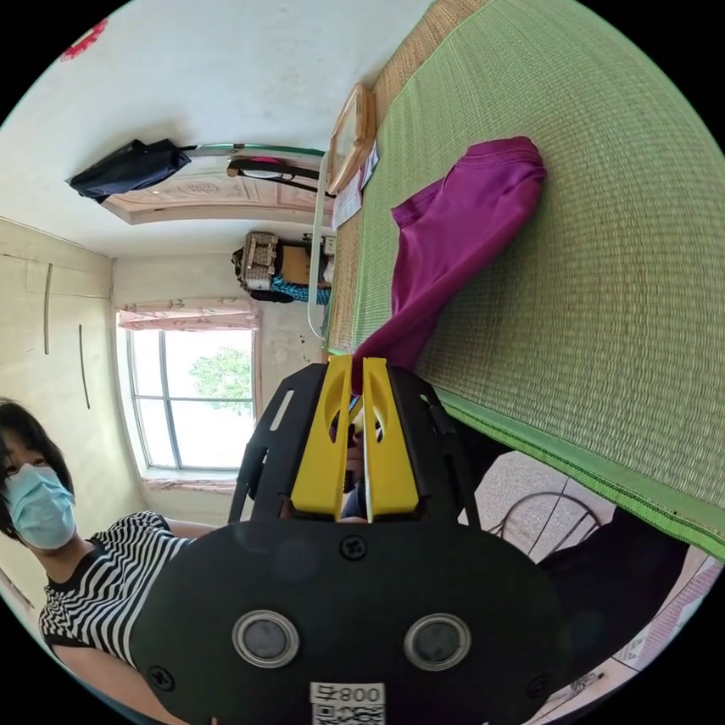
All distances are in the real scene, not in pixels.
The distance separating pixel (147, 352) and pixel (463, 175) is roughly 175.6in.
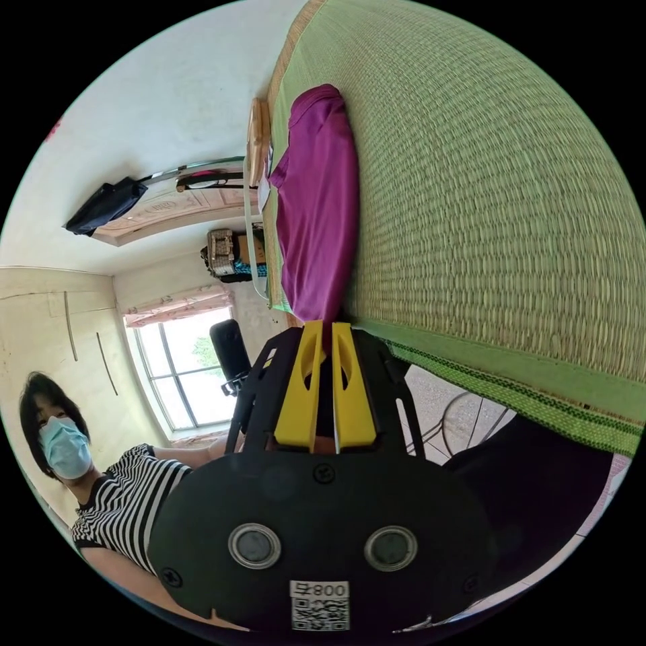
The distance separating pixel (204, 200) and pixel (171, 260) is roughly 75.0in.
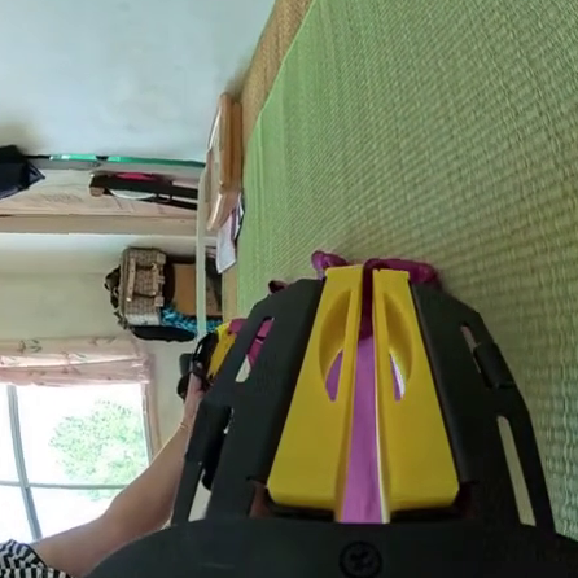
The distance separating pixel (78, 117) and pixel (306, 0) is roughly 43.9in.
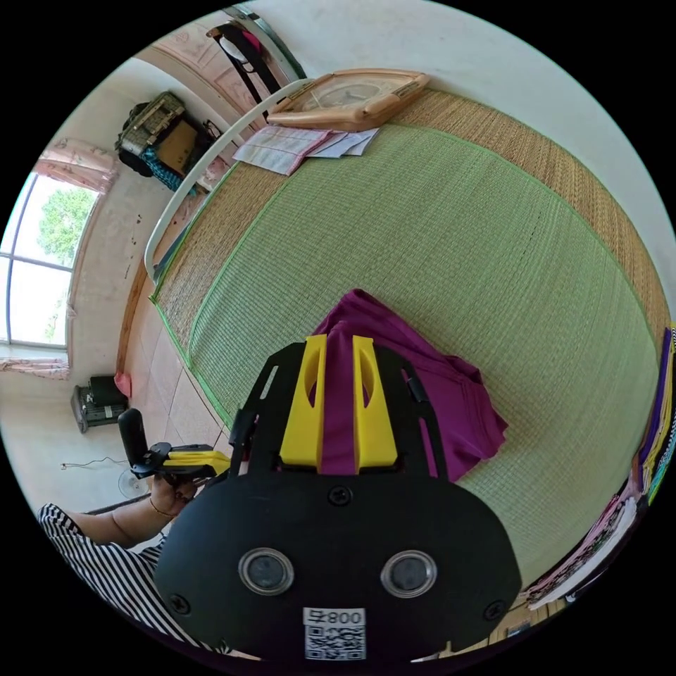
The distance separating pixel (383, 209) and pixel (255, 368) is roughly 15.2in.
